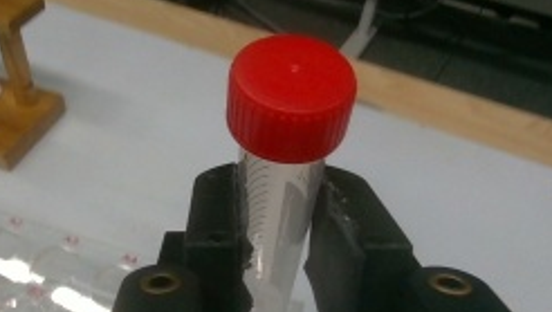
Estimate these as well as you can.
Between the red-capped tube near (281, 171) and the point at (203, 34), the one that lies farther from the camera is the point at (203, 34).
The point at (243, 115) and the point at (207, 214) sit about 2 cm from each other.
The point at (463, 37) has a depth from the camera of 185 cm.
